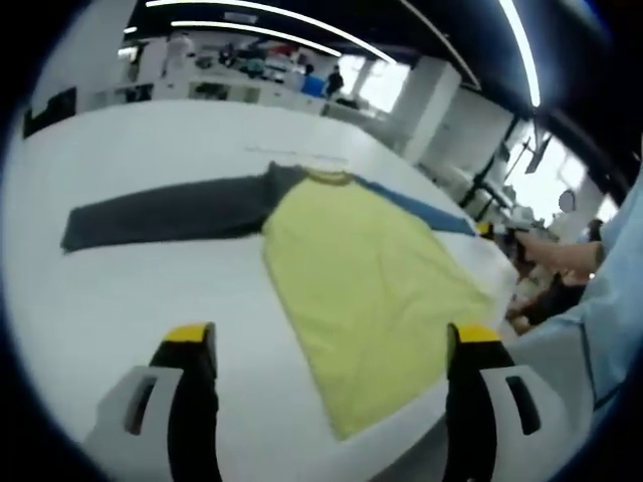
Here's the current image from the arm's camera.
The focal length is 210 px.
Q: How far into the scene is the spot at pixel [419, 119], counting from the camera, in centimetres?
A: It's about 361.1 centimetres away.
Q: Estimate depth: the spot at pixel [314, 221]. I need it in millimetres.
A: 314 millimetres from the camera.
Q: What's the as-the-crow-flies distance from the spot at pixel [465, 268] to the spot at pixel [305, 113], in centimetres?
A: My estimate is 102.2 centimetres.
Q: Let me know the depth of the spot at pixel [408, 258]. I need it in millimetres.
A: Estimated at 331 millimetres.
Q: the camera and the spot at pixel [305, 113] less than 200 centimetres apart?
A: yes
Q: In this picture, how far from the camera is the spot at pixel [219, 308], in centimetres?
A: I'd estimate 16.9 centimetres.
